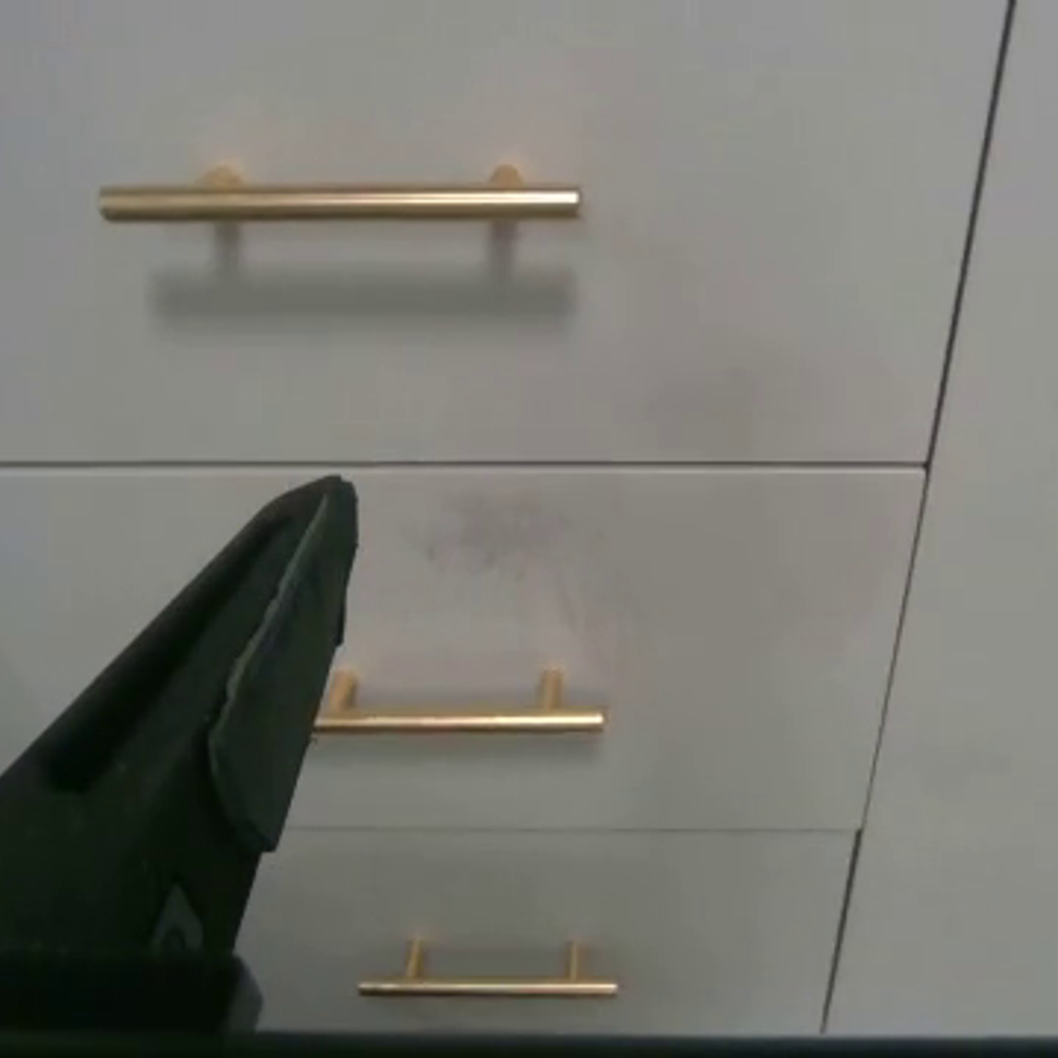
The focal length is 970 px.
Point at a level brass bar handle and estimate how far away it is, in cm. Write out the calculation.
Location: (345, 204)
Endpoints: (101, 193), (580, 193)
Size in pixels = 580 − 101 = 479 px
Physical size ≈ 14.3 cm
Distance from the camera = focal length × physical size / size in pixels = 970 × 14.3 / 479 = 29.0 cm
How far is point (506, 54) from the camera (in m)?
0.28
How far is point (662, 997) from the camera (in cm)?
64.5
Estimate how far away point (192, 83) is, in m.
0.29
